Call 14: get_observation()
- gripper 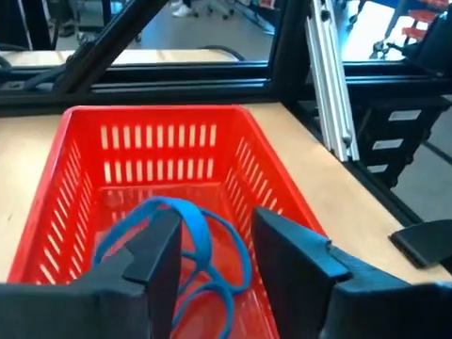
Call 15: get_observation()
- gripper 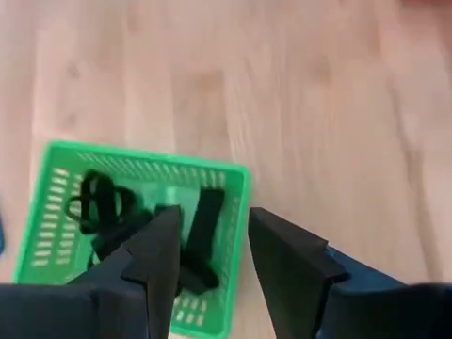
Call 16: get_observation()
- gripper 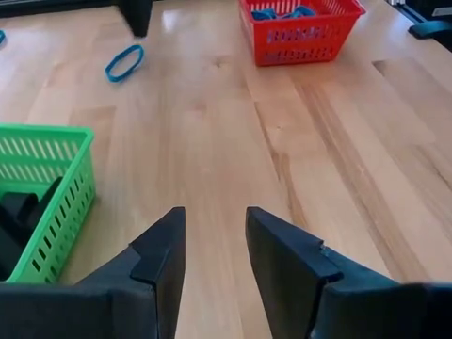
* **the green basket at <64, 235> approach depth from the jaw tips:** 69 mm
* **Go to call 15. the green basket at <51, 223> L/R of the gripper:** left
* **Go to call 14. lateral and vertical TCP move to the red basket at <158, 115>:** 30 mm left; 24 mm up
